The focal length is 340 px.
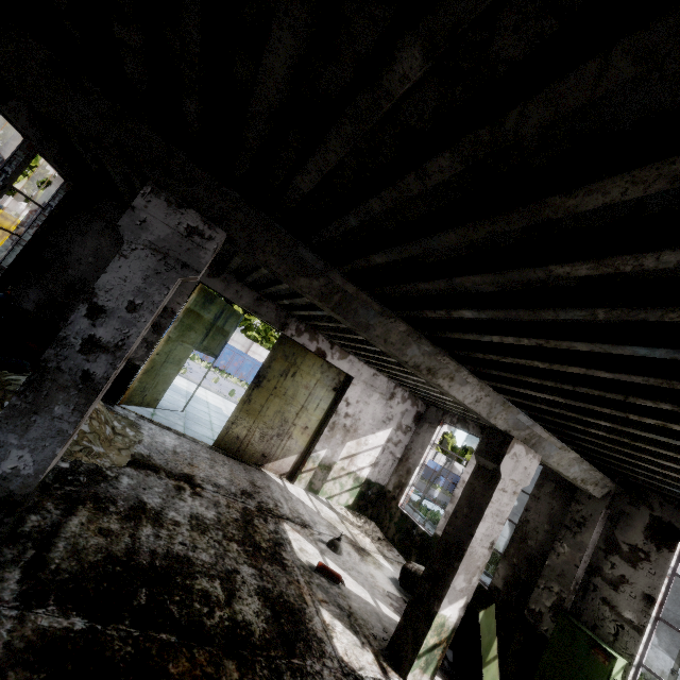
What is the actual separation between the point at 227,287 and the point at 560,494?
31.7ft

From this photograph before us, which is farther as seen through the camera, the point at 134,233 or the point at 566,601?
the point at 566,601

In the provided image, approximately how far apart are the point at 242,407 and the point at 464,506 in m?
6.77

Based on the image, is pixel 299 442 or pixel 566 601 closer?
pixel 566 601

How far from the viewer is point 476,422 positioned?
10.4 metres

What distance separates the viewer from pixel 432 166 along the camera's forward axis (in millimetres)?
2010

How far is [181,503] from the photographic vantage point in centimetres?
617

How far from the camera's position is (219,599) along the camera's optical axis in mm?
4484

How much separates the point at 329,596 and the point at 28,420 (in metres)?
5.47

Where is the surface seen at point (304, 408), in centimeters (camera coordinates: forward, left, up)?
(1097, 115, -221)

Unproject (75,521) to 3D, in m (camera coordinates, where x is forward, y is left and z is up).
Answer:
(4.40, 3.42, -2.34)

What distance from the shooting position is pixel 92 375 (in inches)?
125

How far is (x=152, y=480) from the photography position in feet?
20.8

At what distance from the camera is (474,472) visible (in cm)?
588

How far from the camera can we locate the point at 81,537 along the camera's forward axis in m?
4.20

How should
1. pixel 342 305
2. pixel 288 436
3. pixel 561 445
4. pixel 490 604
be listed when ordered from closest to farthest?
pixel 342 305, pixel 490 604, pixel 561 445, pixel 288 436

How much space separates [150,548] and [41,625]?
65.3 inches

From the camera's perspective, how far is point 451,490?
4006 centimetres

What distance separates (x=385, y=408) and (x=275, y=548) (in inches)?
246

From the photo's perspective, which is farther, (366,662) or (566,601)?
(566,601)

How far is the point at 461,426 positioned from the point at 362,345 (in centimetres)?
469

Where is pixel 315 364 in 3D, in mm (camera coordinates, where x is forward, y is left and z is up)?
(11000, 808, -808)

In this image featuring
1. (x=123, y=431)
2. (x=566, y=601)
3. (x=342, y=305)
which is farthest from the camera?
(x=123, y=431)
